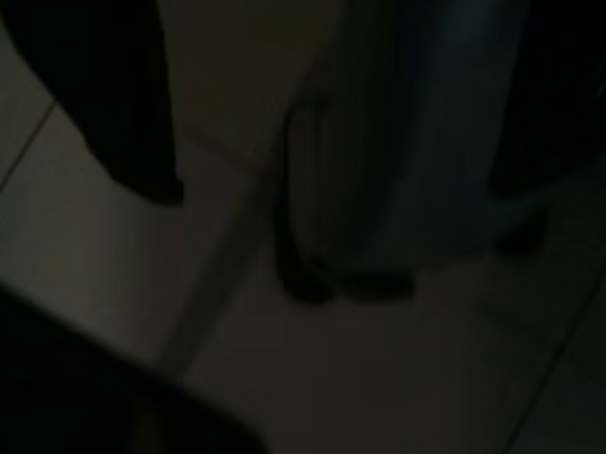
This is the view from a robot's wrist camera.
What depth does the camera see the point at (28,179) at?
Approx. 61.6 centimeters
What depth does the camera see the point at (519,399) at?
Approx. 62.3 centimeters
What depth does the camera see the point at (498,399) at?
Approx. 62.1 centimeters
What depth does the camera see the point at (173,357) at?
Approx. 60.8 centimeters
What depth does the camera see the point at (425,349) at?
Approx. 61.9 centimeters
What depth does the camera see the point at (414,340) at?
Approx. 61.9 centimeters
